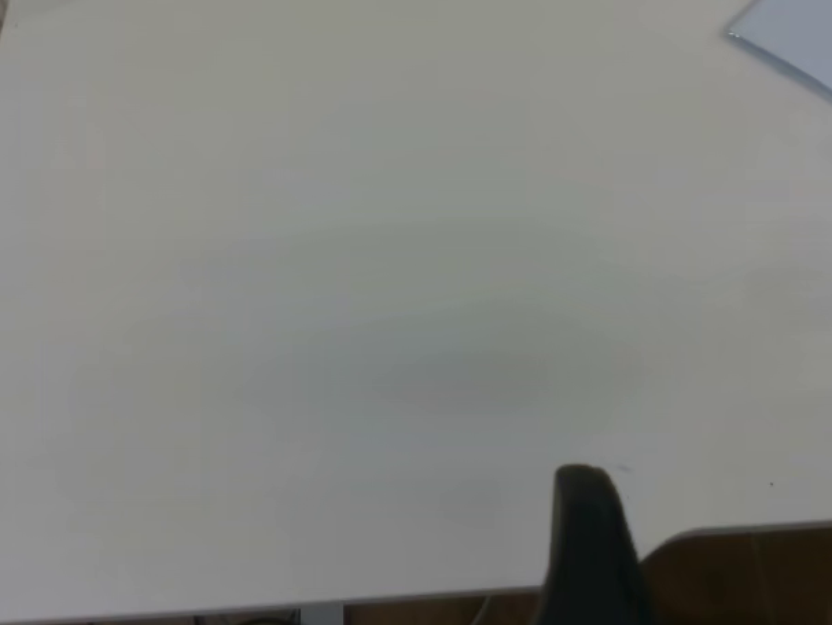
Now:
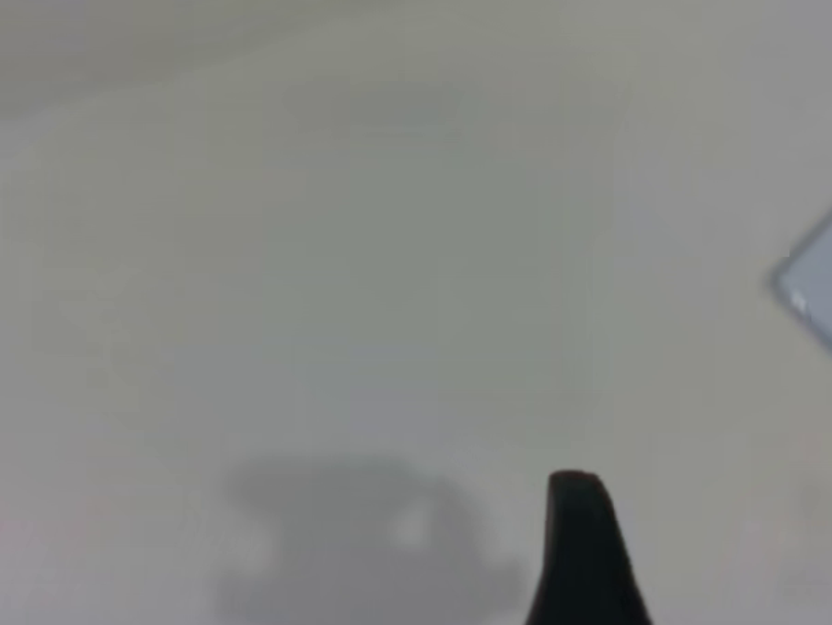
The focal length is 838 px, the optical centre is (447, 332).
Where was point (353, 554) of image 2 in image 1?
[387, 251]
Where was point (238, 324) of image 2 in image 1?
[281, 99]
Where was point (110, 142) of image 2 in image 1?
out of view
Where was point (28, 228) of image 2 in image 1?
[113, 50]
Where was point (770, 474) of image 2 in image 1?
[748, 163]
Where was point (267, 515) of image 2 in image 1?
[312, 228]
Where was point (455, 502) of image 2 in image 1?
[472, 207]
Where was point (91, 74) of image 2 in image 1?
out of view
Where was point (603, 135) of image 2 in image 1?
out of view
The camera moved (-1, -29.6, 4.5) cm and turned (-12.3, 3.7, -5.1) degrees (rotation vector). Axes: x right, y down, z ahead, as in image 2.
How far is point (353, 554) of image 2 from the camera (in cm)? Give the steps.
Match in image 1: (387, 251)
Lens distortion: small
Without the rotation = (387, 251) rotated by (12.3, -3.7, 5.1) degrees = (344, 54)
Shift in y = 54 - 554 = -500 px
Pixels from centre = 54 - 332 = -278 px
Depth = (focal length · move down - pixels from centre · move ahead) / shift = (838 · (-29.6) - (-278) · 4.5) / (-500) = (-24804.8 - (-1251)) / (-500) = -23553.8 / (-500) = 47.1 cm
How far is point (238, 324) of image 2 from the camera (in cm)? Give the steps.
Match in image 1: (281, 99)
Lens distortion: small
Without the rotation = (281, 99) rotated by (12.3, -3.7, 5.1) degrees = (238, -134)
Shift in y = -134 - 324 = -458 px
Pixels from centre = -134 - 332 = -466 px
Depth = (focal length · move down - pixels from centre · move ahead) / shift = (838 · (-29.6) - (-466) · 4.5) / (-458) = (-24804.8 - (-2097)) / (-458) = -22707.8 / (-458) = 49.6 cm
